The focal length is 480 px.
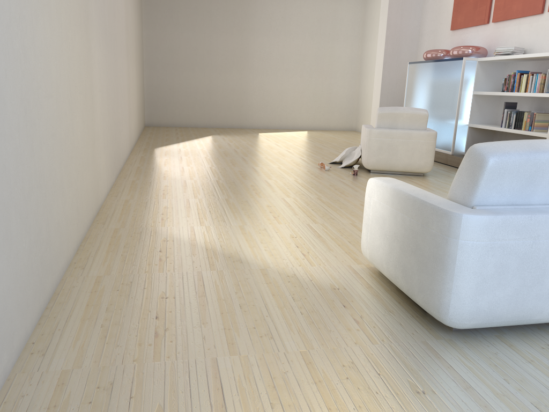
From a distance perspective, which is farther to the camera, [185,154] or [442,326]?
[185,154]

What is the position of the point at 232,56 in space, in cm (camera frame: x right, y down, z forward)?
(-102, -363, 1153)

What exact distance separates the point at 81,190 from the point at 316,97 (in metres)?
9.78

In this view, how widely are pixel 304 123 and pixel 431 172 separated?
625 cm

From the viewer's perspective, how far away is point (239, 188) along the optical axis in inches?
195

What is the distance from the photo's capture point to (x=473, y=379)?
70.2 inches

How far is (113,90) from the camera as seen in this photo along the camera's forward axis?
4994mm

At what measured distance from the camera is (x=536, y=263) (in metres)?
2.00

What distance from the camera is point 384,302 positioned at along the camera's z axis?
240cm

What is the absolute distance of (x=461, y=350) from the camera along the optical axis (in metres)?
1.98

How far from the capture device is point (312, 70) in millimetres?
12021

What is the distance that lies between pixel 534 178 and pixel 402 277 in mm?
732

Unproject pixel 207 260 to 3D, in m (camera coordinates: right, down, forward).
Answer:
(-0.40, 0.33, 2.87)

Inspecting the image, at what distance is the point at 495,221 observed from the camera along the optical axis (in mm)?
1912

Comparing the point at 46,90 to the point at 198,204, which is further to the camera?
the point at 198,204

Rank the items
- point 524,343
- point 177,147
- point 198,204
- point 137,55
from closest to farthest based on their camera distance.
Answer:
point 524,343 < point 198,204 < point 177,147 < point 137,55

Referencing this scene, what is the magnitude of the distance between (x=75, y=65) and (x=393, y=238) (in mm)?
2206

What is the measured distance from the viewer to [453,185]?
215 centimetres

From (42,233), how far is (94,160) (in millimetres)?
1608

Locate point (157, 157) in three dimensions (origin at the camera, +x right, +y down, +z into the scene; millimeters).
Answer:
(-1664, -692, 6785)

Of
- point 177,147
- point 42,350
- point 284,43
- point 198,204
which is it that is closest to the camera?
point 42,350

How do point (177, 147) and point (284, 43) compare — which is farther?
point (284, 43)

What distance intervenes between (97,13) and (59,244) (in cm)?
235
